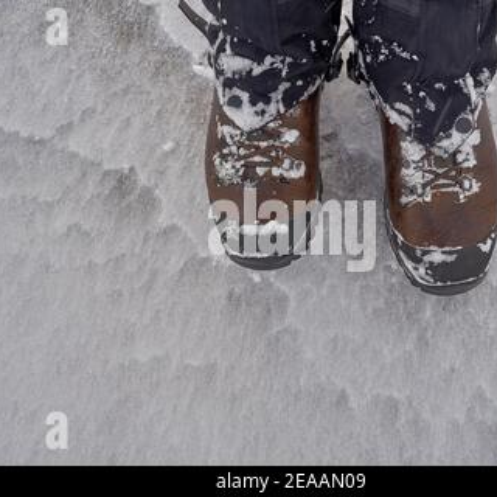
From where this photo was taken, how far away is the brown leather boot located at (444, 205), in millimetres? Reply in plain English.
From where the picture was taken, the brown leather boot located at (444, 205) is about 1030 mm away.
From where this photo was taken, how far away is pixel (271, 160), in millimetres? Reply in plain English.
From where the picture was taken, pixel (271, 160) is about 1038 mm away.
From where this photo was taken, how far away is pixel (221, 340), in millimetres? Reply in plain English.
From where the picture was taken, pixel (221, 340) is about 1106 mm away.
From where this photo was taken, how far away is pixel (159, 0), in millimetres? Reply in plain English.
From where the picture was taken, pixel (159, 0) is about 1202 mm away.
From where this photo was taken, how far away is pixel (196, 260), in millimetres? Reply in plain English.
From where the picture was taken, pixel (196, 260) is about 1126 mm away.
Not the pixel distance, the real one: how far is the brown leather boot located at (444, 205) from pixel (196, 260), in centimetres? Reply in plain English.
The brown leather boot located at (444, 205) and pixel (196, 260) sit about 27 cm from each other.
